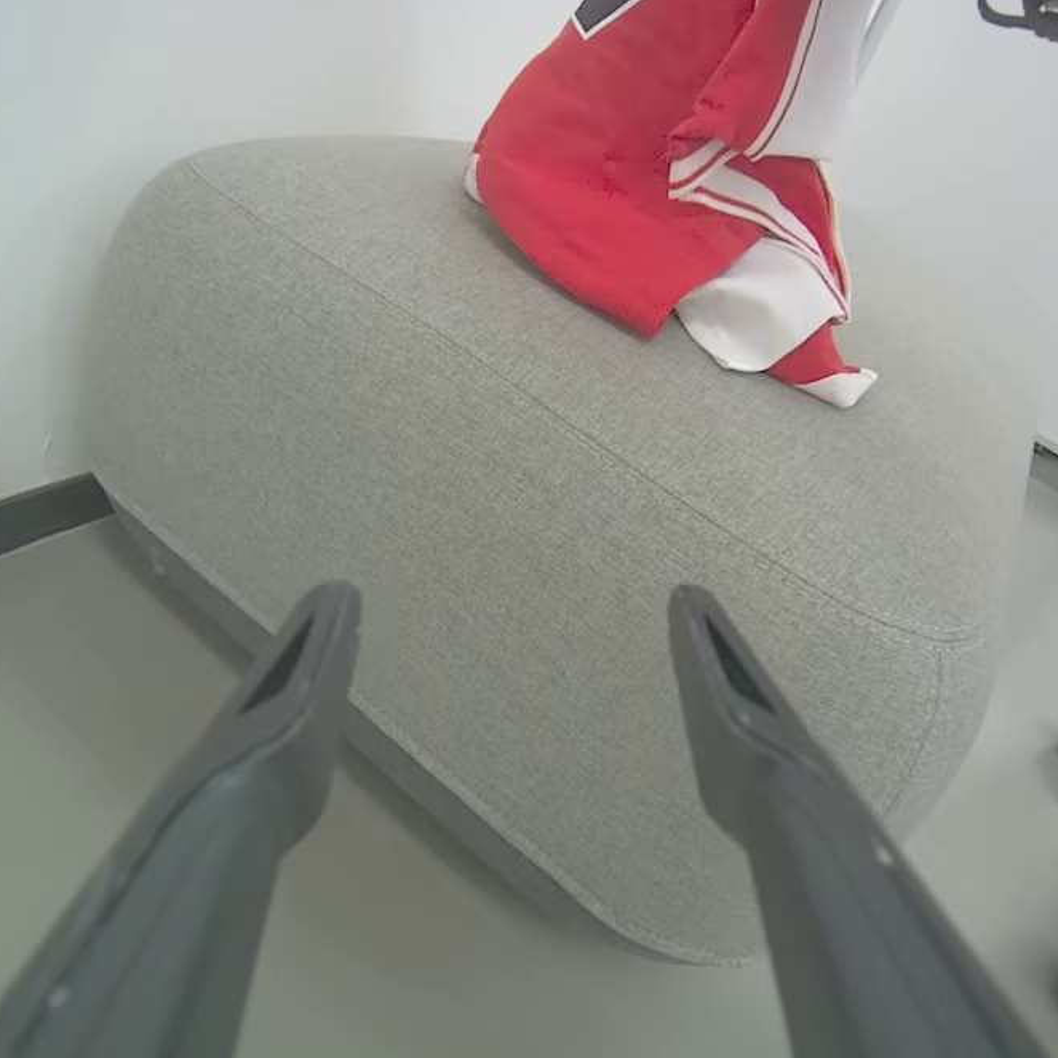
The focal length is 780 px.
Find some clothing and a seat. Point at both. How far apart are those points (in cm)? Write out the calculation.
Clothing: pixel (644, 179), depth ~ 40.8 cm
Seat: pixel (517, 449), depth ~ 37.3 cm
Offset in the image plane ~ 16.5 cm
Depth offset = 40.8 - 37.3 = 3.5 cm
Total distance = sqrt(offset in the image plane**2 + depth offset**2) = sqrt(16.5**2 + 3.5**2) = 16.9 cm
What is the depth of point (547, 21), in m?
0.72
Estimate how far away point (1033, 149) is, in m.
1.30
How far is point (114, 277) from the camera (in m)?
0.46
